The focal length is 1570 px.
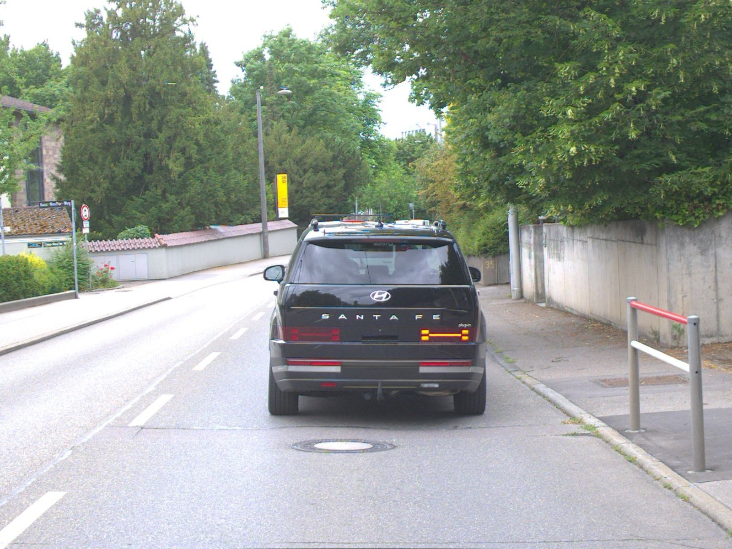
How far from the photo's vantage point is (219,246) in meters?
72.9

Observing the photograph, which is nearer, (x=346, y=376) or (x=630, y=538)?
(x=630, y=538)

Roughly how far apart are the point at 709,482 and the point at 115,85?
65960 mm

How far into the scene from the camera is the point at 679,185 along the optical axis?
18.6 meters

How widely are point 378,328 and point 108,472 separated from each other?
2.75 meters

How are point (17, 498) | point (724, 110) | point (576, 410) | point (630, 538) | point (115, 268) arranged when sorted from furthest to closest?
1. point (115, 268)
2. point (724, 110)
3. point (576, 410)
4. point (17, 498)
5. point (630, 538)

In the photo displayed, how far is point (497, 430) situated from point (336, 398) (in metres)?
1.50

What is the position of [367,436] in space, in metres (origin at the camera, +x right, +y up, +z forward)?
(0.01, -1.32, 12.82)

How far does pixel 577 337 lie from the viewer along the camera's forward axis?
73.4 feet

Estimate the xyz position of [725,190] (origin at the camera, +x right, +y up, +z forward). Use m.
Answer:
(4.28, 0.99, 18.70)

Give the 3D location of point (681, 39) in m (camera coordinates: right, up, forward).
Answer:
(3.81, 2.83, 18.98)

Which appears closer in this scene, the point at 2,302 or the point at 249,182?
the point at 2,302

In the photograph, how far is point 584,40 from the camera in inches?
767

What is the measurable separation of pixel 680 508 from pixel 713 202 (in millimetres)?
10181

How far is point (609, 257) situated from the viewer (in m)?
24.3

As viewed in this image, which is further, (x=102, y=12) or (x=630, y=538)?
(x=102, y=12)

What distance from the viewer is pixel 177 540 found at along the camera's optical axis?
836cm

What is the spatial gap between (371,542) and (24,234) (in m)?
51.0

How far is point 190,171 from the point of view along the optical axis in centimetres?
7146

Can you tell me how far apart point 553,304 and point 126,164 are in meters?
44.4

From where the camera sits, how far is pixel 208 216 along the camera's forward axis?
73141 millimetres

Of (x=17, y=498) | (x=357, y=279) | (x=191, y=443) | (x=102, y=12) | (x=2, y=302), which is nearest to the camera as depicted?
(x=17, y=498)

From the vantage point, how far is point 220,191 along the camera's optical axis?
73301 mm
